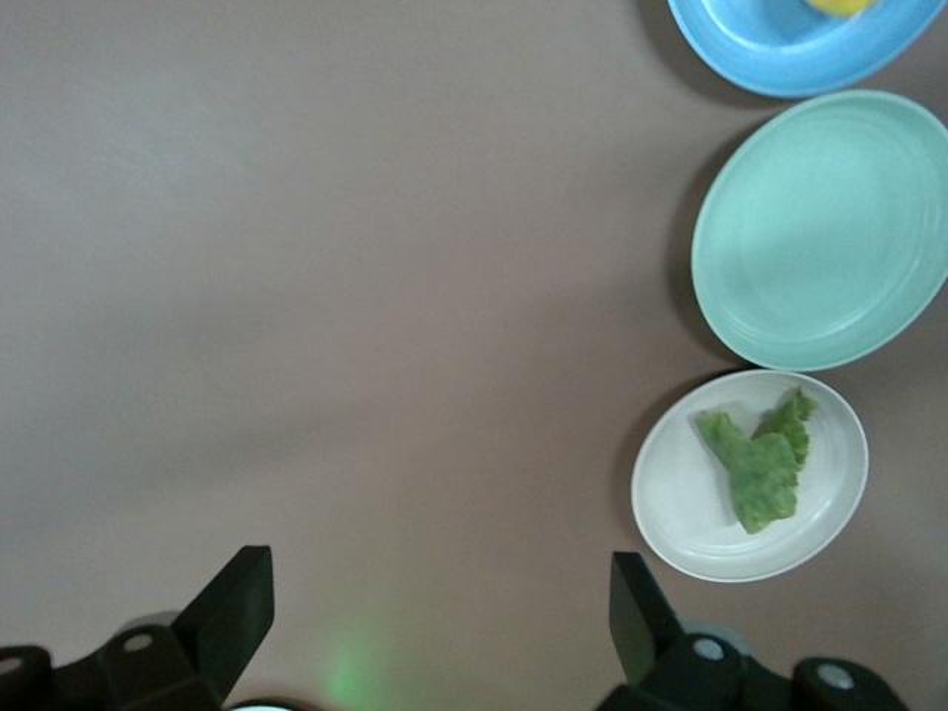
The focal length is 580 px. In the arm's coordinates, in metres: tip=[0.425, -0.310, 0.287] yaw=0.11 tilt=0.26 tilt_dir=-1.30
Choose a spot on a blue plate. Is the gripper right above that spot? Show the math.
Blue plate: at (821, 245)
Where the gripper would land: (448, 316)
Error right in the image ≈ 0.278 m
Error up in the image ≈ 0.049 m
Image right, in the arm's axes = (cos(yaw), sin(yaw)) = (cos(0.11), sin(0.11)) = (0.994, 0.110)
Image up, in the arm's axes = (-sin(yaw), cos(yaw)) = (-0.110, 0.994)
Move = error right · image right + error up · image up = 0.278 · (0.994, 0.110) + 0.049 · (-0.110, 0.994) = (0.271, 0.079) m
Goal = tip + move = (0.425, -0.310) + (0.271, 0.079) = (0.696, -0.231) m
Length of the move = √(0.271² + 0.079²) = 0.282 m
Lined up (within 0.02 m)? 0.282 ≥ 0.02, so no
